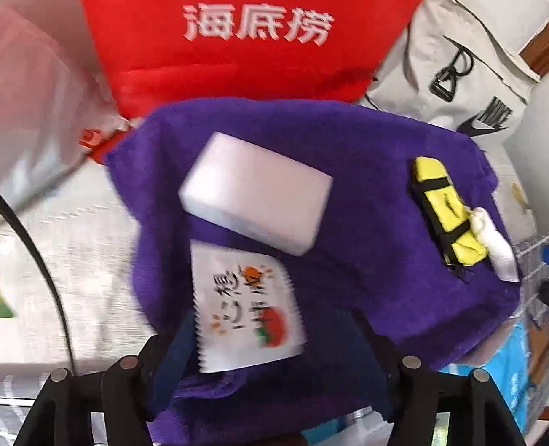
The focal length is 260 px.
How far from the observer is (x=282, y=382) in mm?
130

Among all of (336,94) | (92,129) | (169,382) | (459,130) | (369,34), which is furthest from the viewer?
(459,130)

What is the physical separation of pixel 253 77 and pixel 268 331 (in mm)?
175

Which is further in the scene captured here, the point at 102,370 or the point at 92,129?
the point at 92,129

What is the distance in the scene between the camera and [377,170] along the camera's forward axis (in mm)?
213

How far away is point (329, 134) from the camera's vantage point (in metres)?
0.201

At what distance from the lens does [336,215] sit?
0.188 meters

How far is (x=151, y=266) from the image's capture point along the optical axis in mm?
121

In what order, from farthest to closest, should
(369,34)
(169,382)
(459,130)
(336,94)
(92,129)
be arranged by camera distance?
(459,130), (336,94), (92,129), (369,34), (169,382)

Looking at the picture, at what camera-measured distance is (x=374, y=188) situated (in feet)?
0.676

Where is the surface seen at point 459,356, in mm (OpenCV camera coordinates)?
(139, 95, 137)

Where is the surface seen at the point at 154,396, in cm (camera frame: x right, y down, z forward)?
(-3.6, 5.1, 5.8)

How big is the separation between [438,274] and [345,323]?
14.9 cm

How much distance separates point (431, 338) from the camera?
0.163m

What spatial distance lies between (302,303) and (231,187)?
8.5 centimetres

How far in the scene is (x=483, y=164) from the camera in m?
0.228

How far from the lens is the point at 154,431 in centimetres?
8.3

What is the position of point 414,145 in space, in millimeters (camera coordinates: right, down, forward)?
(138, -79, 223)

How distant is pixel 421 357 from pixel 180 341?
0.521 feet

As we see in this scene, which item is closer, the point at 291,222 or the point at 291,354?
the point at 291,354

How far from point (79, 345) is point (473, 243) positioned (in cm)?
33.0

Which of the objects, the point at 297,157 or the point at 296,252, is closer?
the point at 296,252

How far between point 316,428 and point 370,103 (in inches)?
12.28
